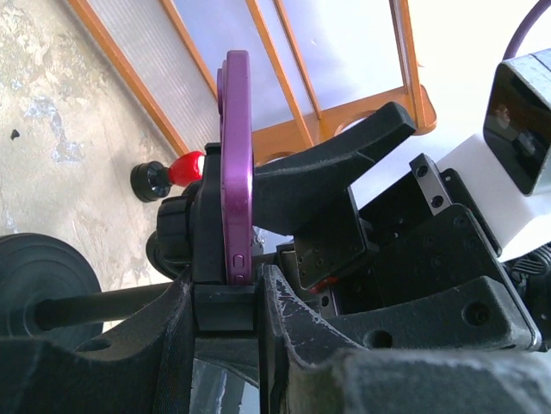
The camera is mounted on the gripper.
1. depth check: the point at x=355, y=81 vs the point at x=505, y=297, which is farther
point at x=355, y=81
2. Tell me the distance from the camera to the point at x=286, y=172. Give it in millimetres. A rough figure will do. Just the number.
165
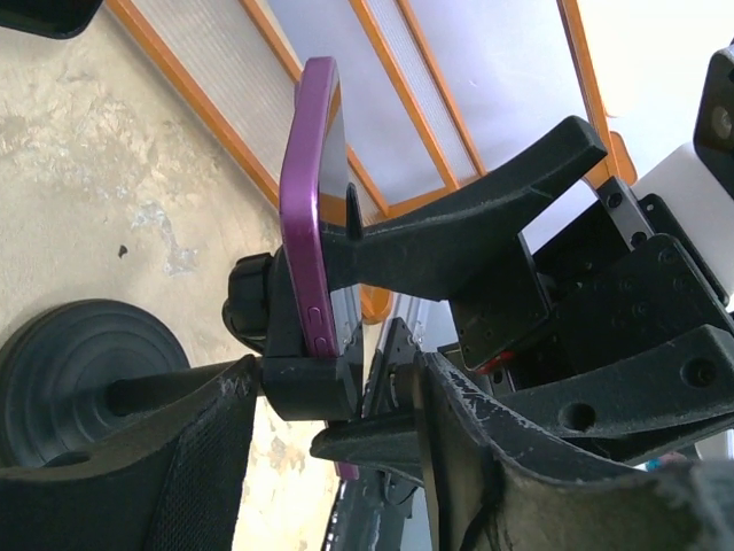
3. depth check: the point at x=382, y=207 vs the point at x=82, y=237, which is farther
point at x=382, y=207
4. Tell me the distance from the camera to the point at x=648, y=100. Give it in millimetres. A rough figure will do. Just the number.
602
